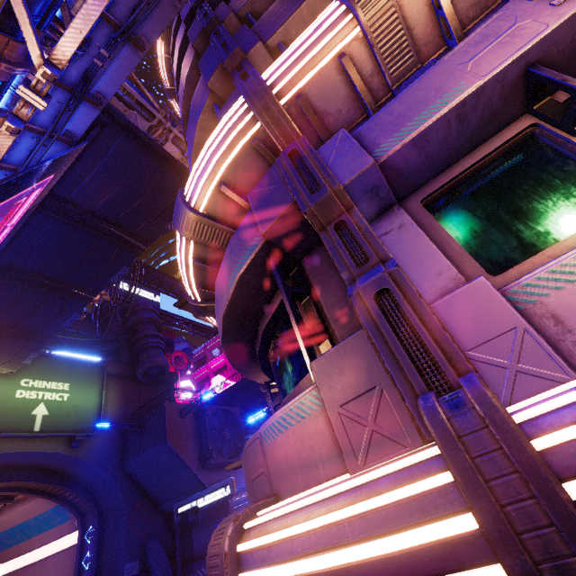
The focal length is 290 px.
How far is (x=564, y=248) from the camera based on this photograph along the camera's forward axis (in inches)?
88.1

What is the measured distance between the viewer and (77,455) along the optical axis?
19.1m

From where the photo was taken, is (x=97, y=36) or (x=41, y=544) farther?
(x=41, y=544)

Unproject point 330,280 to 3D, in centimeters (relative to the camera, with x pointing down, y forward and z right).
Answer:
(-8, 296, 44)

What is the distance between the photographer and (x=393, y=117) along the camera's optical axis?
9.93 ft

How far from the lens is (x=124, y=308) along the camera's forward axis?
98.7 ft

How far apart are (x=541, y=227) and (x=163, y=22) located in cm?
965

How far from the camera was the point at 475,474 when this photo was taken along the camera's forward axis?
1188mm

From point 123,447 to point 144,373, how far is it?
5562 millimetres

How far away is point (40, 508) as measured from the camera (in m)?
22.0

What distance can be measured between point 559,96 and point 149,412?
25152 millimetres

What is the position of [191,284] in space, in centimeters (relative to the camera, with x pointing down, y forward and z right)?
(-6, 592, -199)

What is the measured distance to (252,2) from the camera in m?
7.34

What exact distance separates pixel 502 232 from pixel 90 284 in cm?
1599

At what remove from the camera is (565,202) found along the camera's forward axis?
2.50 m

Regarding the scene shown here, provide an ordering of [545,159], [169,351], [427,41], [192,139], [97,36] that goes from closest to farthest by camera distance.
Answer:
[545,159] < [427,41] < [192,139] < [97,36] < [169,351]

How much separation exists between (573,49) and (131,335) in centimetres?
2902

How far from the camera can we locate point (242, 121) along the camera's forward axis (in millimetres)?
3914

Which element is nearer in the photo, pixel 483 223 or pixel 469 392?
pixel 469 392

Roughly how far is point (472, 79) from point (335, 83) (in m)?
1.67

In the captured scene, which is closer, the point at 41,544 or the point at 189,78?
the point at 189,78

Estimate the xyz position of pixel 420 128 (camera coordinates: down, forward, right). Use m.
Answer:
(-1.54, 2.78, 1.28)

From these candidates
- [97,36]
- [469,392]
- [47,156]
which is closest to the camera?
[469,392]
